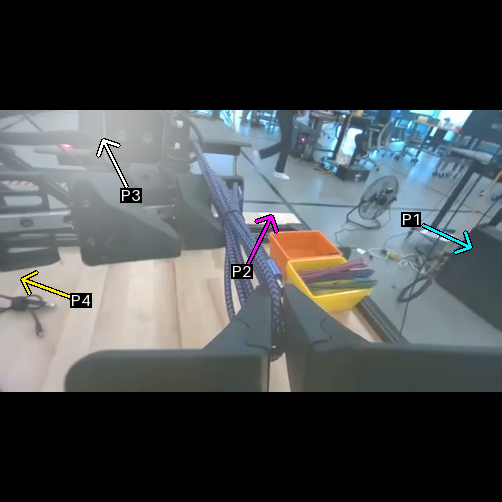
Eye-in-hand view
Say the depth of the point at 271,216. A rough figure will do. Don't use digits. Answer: eighty-seven centimetres
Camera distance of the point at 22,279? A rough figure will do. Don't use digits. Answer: forty-eight centimetres
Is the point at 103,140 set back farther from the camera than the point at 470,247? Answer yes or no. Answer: no
